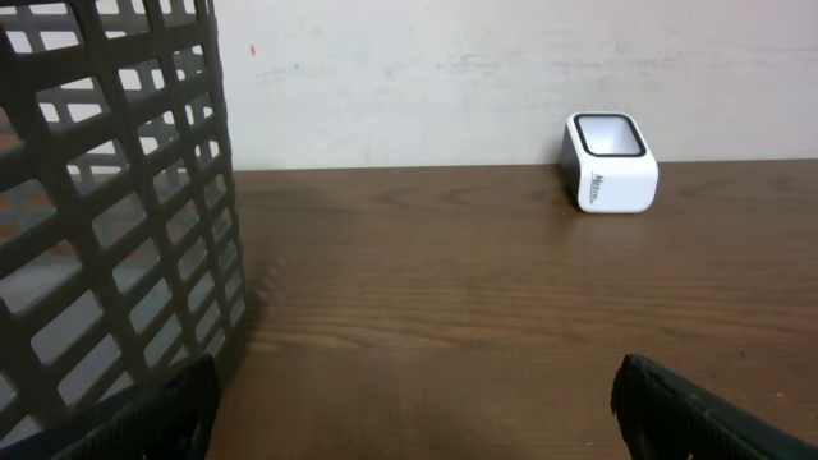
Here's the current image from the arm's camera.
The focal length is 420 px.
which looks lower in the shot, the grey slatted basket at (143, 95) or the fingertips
the fingertips
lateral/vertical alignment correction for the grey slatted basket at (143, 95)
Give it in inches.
left: 4.5 / up: 1.9
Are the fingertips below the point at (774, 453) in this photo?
no
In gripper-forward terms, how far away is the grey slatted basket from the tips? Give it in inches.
4.3
